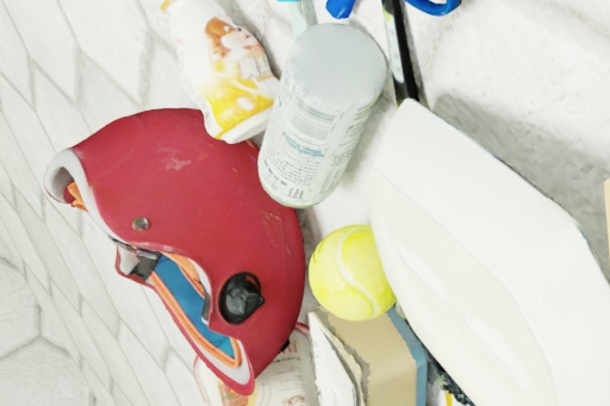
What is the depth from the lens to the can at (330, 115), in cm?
68.5
